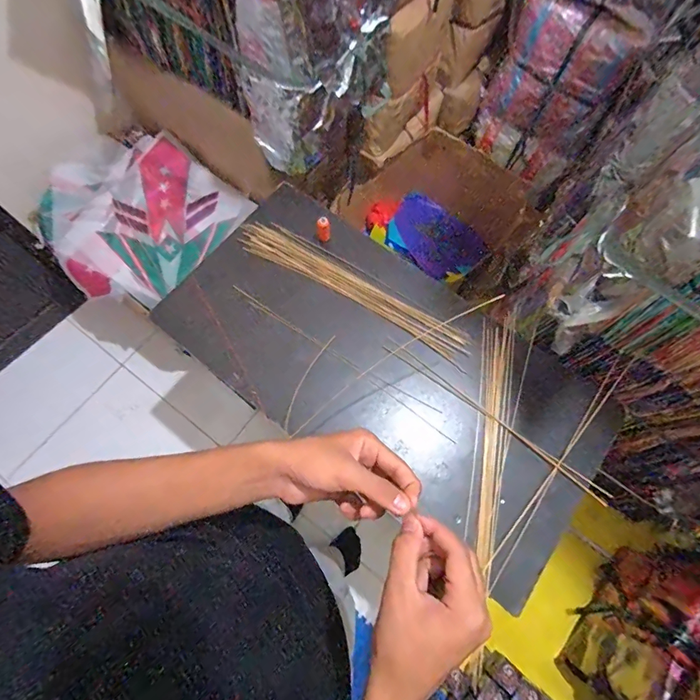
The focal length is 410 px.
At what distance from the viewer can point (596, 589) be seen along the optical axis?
1.251 metres

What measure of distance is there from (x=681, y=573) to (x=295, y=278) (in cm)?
124.1

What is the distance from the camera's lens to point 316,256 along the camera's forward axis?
804 millimetres

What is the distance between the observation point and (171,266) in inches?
44.16

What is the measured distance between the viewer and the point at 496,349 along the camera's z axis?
75.4 centimetres

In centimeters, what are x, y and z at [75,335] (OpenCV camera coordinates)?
(-99.0, -5.3, 147.7)

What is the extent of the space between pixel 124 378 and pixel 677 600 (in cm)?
176.2

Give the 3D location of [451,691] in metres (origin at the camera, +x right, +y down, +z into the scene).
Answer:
(0.283, 0.951, 1.140)

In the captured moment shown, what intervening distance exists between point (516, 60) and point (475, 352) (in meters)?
1.100

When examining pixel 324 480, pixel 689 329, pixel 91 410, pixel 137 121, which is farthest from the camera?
pixel 91 410

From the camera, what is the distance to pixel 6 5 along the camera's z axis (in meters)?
0.972

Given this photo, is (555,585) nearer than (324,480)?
No

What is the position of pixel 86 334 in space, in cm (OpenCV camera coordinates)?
(-95.1, -5.5, 148.0)

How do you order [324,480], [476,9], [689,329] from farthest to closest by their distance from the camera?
[476,9] > [689,329] > [324,480]

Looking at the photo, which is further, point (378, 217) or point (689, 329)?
point (378, 217)

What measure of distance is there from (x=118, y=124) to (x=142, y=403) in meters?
0.902

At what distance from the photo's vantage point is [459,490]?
678 mm

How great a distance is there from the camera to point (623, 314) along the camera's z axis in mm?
723

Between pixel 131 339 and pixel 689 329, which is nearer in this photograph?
pixel 689 329

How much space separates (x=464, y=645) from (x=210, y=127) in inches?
46.71

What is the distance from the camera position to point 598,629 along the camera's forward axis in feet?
3.719

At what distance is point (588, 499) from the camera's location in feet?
4.502

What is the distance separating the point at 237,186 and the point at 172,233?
0.224 metres
